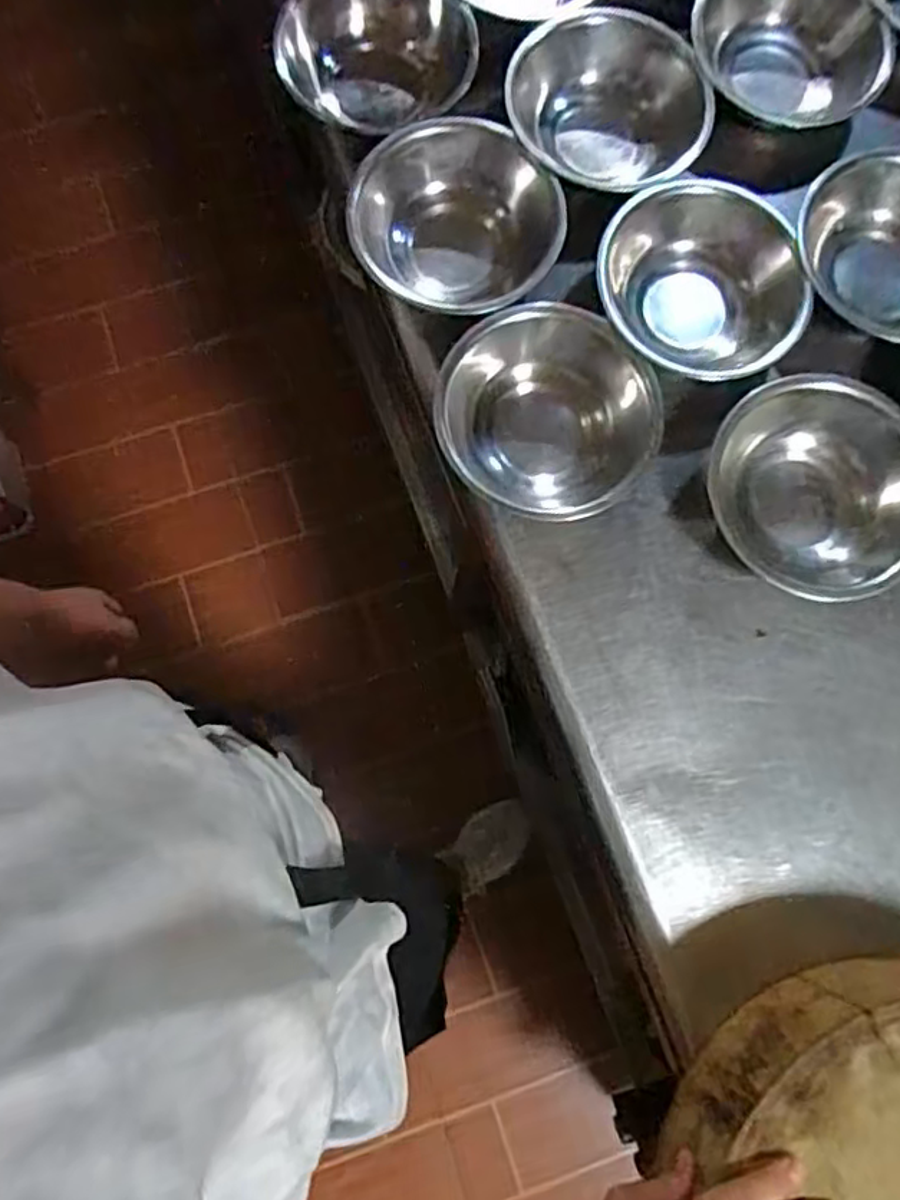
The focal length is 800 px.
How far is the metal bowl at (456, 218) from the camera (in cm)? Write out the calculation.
Opposite edges: (345, 218), (567, 218)
Physical span ≈ 21.2 cm
Span in pixels = 567 − 345 = 222 px
Depth = focal length × physical span / span in pixels = 800 × 21.2 / 222 = 76.4 cm
